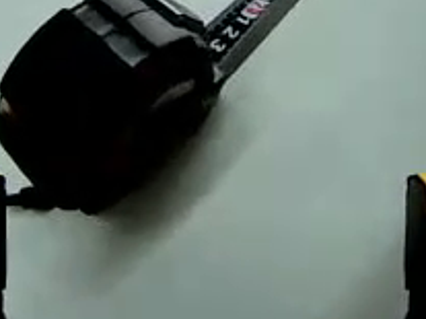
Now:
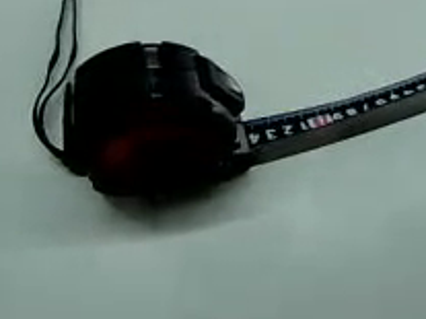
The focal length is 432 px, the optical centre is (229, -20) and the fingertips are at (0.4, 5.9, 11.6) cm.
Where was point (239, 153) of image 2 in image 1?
[216, 80]
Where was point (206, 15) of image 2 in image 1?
out of view
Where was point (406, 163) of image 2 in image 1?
[347, 24]
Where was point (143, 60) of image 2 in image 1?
[87, 28]
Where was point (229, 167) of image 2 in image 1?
[209, 103]
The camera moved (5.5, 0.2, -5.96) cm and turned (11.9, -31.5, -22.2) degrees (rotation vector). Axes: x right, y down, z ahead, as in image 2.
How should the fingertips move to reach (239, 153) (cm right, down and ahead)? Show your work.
Same point in image 1: (216, 80)
Lens distortion: noticeable, but triangulation still works here
Corrected for the turn = (216, 80) rotated by (-11.9, 31.5, 22.2) degrees = (410, 237)
Parallax in x = 410 - 239 = 171 px
Pixels from centre = 410 - 229 = 181 px
Depth = (focal length × move right - pixels from centre × move ahead) / parallax = (432 × 5.5 - 181 × (-5.96)) / 171 = (2376 - (-1078.76)) / 171 = 3454.76 / 171 = 20.2 cm
Right of the camera ≈ 0.5 cm
Down from the camera ≈ 8.6 cm
From the fingertips = (right, down, depth) - fingertips = (0.5, 8.6, 20.2) - (0.4, 5.9, 11.6) = (0.1, 2.7, 8.6) cm
Between the fingers? no
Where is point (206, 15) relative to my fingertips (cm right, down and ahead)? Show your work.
Same point in image 1: out of view, so can't triangulate
Depth ≈ 32.2 cm
Right of the camera = (x - centre x) × depth / focal length = (206 - 229) × 32.2 / 432 = -1.7 cm
Down from the camera = (y - centre y) × depth / focal length = (15 - (-20)) × 32.2 / 432 = 2.6 cm
From the fingertips = (right, down, depth) - fingertips = (-1.7, 2.6, 32.2) - (0.4, 5.9, 11.6) = (-2.1, -3.3, 20.6) cm
Between the fingers? no
